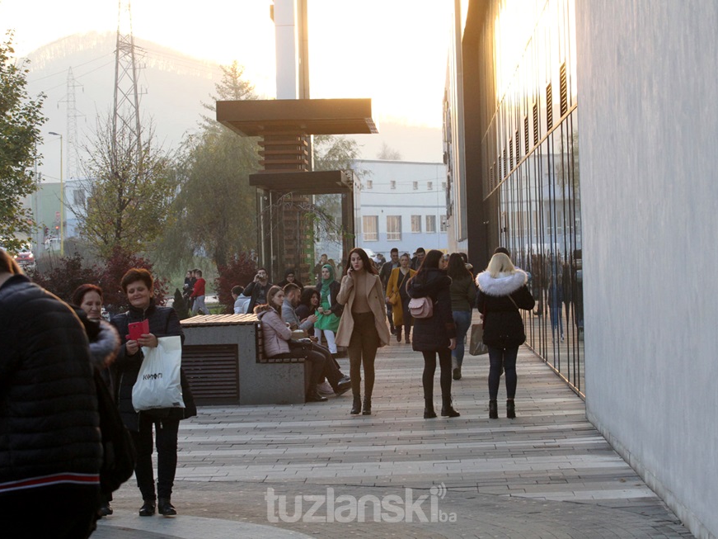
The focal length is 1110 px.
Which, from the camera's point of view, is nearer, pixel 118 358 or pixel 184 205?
pixel 118 358

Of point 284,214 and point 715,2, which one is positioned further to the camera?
point 284,214

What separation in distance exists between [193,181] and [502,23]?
3044 centimetres

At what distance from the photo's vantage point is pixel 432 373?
1216cm

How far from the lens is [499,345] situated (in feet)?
39.3

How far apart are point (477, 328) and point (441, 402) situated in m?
2.94

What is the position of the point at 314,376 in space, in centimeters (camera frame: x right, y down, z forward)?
(-58, 140, 1458)

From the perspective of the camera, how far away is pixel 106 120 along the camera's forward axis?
1852 inches

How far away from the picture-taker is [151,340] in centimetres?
755

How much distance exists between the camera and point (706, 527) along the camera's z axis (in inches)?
254

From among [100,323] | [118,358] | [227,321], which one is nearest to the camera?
[100,323]

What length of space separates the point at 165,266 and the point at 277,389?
1695 inches

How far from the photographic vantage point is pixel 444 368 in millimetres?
12299

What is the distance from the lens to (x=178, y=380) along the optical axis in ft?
25.0

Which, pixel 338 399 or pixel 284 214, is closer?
pixel 338 399

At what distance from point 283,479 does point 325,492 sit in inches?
28.0

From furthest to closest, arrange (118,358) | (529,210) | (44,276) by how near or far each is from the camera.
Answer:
(44,276) → (529,210) → (118,358)

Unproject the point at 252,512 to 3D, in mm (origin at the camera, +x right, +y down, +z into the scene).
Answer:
(-747, 1703, 7818)

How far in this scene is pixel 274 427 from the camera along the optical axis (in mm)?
12115

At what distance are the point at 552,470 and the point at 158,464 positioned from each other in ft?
10.8

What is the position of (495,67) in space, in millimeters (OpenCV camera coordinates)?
(3577, -5280, 29103)

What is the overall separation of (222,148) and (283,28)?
946 inches

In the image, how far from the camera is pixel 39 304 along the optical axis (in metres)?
3.96
